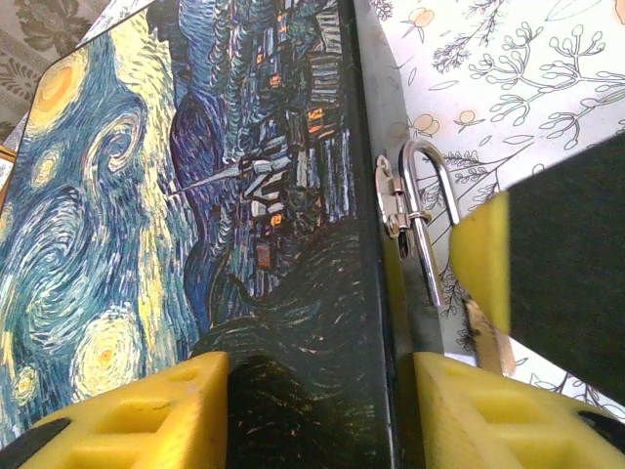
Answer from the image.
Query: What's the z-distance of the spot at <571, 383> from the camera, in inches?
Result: 5.1
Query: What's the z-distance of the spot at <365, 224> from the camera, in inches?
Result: 3.5
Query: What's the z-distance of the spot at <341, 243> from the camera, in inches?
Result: 3.5
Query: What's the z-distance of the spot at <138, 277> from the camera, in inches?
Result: 4.7
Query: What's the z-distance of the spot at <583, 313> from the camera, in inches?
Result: 3.0
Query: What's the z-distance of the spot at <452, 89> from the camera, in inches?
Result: 7.3
